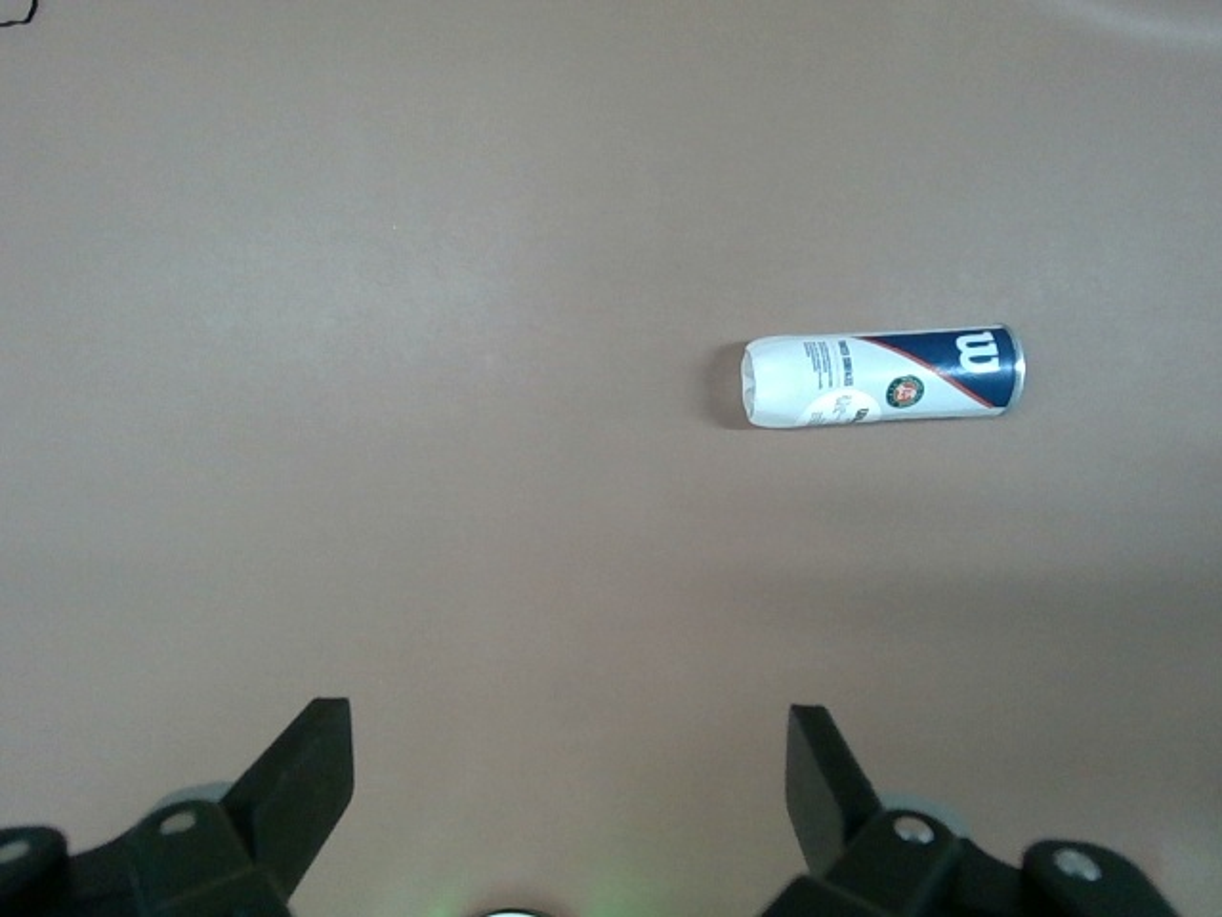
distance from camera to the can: 57.7 cm
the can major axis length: 21.7 cm
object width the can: 6.8 cm
